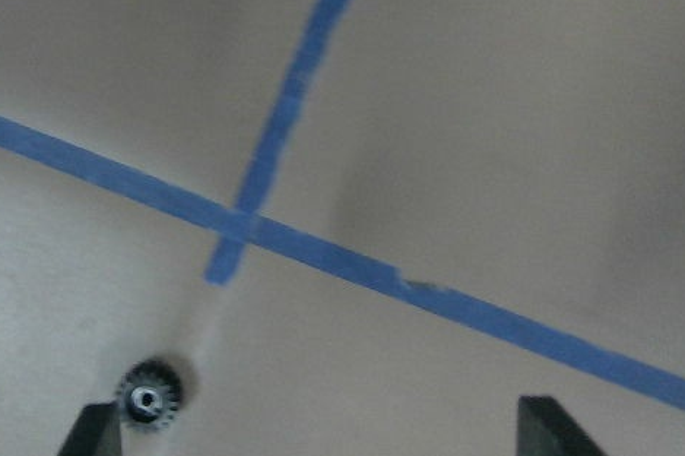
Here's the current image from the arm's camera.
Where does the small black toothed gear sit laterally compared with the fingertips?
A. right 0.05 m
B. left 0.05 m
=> B
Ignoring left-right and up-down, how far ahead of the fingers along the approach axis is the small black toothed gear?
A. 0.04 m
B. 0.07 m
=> B
